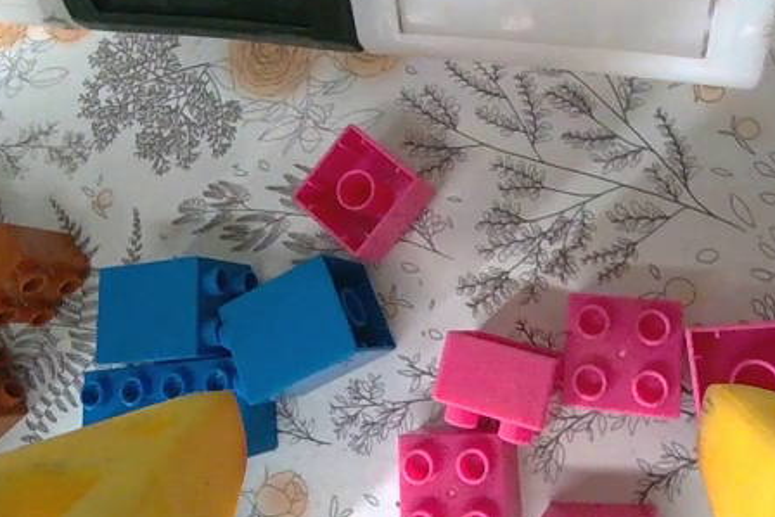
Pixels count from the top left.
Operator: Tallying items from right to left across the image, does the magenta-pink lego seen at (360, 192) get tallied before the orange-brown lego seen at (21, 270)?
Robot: Yes.
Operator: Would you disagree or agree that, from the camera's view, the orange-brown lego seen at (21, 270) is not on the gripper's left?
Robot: Disagree.
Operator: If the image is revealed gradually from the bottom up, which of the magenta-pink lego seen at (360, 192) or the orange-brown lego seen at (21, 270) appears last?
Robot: The magenta-pink lego.
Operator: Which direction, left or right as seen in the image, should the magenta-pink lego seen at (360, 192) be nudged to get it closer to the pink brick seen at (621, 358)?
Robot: Right.
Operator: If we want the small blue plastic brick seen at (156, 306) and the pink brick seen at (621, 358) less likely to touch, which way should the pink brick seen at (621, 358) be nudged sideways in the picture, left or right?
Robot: Right.
